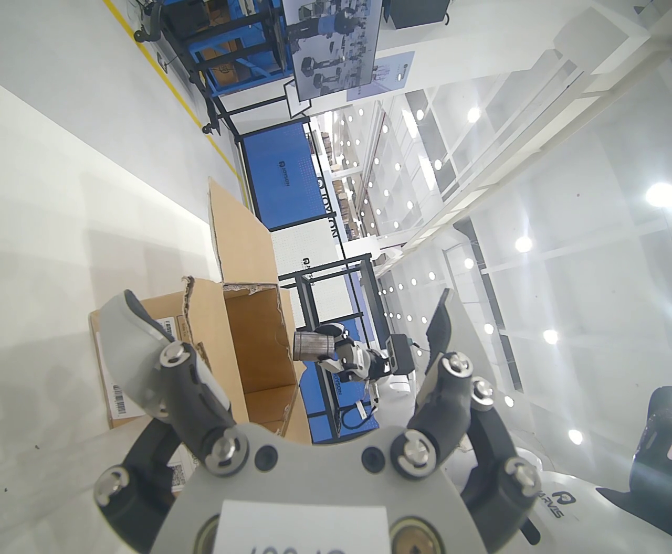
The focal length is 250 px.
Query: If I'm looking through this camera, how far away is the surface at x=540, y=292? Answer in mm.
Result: roughly 4417 mm
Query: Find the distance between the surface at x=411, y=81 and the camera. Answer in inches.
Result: roughly 132.0 in
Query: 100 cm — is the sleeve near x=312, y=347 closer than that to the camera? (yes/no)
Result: yes
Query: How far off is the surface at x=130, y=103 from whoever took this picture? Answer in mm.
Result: roughly 1405 mm
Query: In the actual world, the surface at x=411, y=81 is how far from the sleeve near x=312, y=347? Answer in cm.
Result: roughly 430.3 cm
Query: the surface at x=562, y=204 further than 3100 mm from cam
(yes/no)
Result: yes
